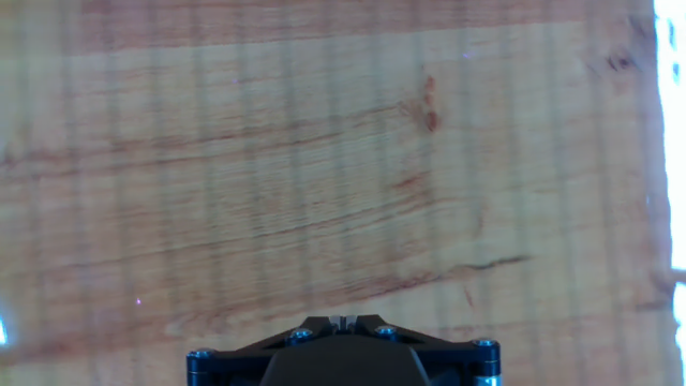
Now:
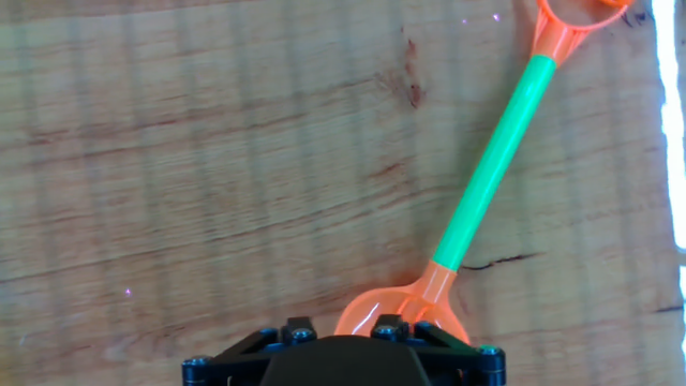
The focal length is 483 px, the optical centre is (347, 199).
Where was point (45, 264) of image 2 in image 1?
[119, 251]
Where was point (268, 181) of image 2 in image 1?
[307, 188]
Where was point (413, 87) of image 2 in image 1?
[430, 114]
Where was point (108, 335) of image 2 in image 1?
[169, 313]
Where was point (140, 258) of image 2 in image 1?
[199, 249]
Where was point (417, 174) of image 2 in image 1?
[431, 186]
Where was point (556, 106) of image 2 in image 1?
[550, 133]
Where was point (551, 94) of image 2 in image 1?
[546, 123]
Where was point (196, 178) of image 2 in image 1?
[248, 184]
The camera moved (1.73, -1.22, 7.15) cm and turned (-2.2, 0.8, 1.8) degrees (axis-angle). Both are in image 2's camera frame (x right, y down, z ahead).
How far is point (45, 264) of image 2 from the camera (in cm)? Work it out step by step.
Match in image 1: (119, 251)
Lens distortion: small
With the camera's turn undone = (119, 251) rotated by (2.2, -0.8, -1.8) degrees = (113, 240)
Disparity in x = 113 - 45 = 68 px
Pixels from centre = 113 - 347 = -234 px
Depth = (focal length * move right - pixels from centre * move ahead) / disparity = (483 * 1.73 - (-234) * 7.15) / 68 = (835.59 - (-1673.1)) / 68 = 2508.69 / 68 = 36.9 cm
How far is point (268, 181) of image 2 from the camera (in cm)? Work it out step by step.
Match in image 1: (307, 188)
Lens distortion: small
With the camera's turn undone = (307, 188) rotated by (2.2, -0.8, -1.8) degrees = (300, 171)
Disparity in x = 300 - 268 = 32 px
Pixels from centre = 300 - 347 = -47 px
Depth = (focal length * move right - pixels from centre * move ahead) / disparity = (483 * 1.73 - (-47) * 7.15) / 32 = (835.59 - (-336.05)) / 32 = 1171.64 / 32 = 36.6 cm
